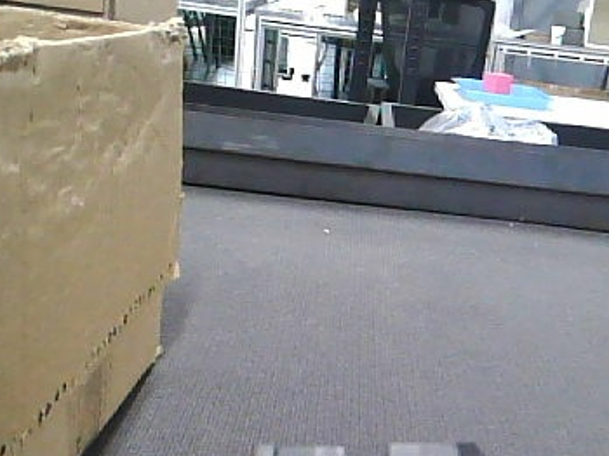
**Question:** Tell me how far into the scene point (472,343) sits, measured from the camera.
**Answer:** Roughly 58.0 centimetres from the viewpoint.

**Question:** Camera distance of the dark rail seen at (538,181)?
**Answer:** It's about 87.4 centimetres away.

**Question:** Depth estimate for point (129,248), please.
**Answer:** It's 41.2 centimetres away.

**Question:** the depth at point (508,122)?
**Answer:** About 163.4 centimetres from the camera.

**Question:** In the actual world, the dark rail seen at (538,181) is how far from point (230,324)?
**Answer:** Best guess: 42.8 centimetres.

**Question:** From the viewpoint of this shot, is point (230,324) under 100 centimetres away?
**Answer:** Yes.

